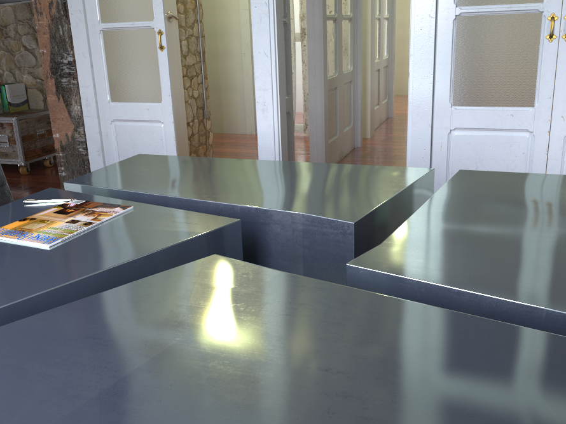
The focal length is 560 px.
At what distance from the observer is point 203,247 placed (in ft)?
4.48

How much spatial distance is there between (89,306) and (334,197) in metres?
0.79

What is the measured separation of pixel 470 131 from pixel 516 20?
1.72 ft

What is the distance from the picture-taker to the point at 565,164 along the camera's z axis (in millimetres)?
2575

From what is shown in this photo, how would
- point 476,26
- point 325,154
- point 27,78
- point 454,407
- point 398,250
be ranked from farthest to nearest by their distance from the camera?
point 27,78
point 325,154
point 476,26
point 398,250
point 454,407

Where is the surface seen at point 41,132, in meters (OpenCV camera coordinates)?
(-2.06, -0.67, 4.75)

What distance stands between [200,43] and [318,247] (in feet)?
11.8

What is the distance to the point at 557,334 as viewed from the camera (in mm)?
959

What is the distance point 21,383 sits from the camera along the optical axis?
2.65 feet

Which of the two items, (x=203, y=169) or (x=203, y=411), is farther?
(x=203, y=169)

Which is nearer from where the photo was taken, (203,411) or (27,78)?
(203,411)

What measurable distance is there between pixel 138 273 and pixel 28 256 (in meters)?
0.25

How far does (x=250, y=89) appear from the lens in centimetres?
598

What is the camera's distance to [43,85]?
498 cm

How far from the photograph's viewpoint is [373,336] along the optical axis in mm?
891

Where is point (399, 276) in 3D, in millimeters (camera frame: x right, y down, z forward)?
(225, 125, 1098)

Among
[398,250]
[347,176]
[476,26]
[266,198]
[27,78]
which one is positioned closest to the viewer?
[398,250]

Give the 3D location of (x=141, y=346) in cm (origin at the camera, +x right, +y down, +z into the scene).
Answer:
(-22, 21, 89)

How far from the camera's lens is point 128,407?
2.45ft

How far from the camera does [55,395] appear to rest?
779 mm

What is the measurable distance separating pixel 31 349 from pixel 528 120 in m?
2.33

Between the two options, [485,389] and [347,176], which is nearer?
[485,389]

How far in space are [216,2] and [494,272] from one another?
5387 millimetres
